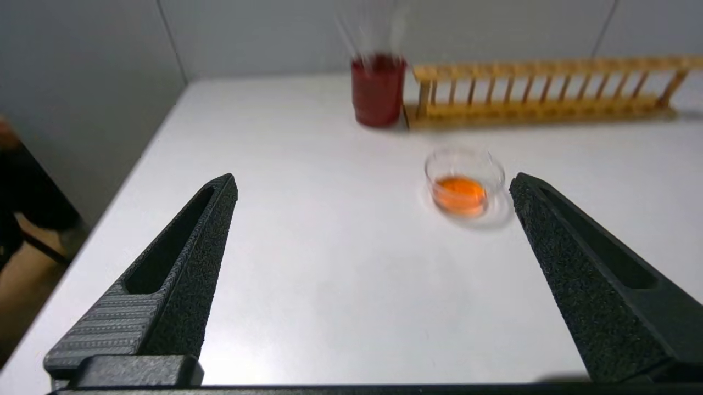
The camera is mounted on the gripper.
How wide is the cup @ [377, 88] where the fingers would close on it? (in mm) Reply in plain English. To grasp the cup @ [377, 88], the gripper must open about 72 mm.
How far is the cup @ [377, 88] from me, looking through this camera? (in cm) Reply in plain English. The estimated depth of the cup @ [377, 88] from the camera is 49.5 cm.
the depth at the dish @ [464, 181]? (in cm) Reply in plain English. Seen from the camera, the dish @ [464, 181] lies at a depth of 43.6 cm.
